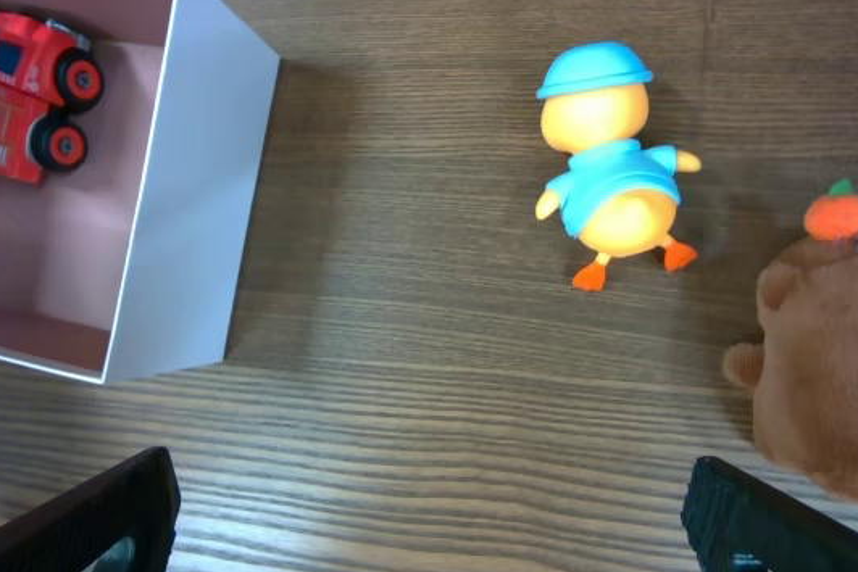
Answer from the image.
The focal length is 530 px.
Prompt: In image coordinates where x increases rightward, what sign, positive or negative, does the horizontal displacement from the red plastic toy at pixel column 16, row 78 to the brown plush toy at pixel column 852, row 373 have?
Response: Positive

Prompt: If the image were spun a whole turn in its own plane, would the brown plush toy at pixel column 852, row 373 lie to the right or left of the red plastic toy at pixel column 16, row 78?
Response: Right

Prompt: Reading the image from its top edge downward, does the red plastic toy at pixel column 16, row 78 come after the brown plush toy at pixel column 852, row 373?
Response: No

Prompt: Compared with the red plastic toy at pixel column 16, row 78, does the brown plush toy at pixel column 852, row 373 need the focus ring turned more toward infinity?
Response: No

